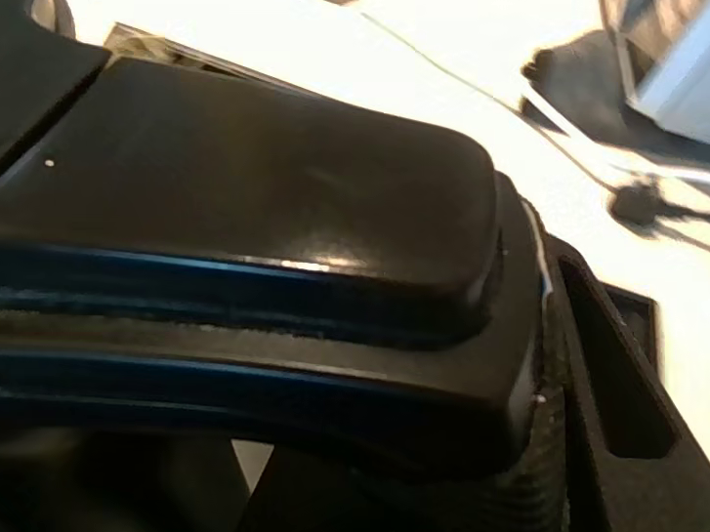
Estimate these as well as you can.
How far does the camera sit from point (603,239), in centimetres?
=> approximately 44.0 centimetres
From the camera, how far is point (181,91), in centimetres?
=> approximately 7.1 centimetres
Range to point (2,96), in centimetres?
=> approximately 6.5 centimetres
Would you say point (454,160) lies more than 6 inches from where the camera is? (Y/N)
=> N
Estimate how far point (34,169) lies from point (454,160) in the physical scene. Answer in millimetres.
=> approximately 41 millimetres
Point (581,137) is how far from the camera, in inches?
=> approximately 18.8 inches
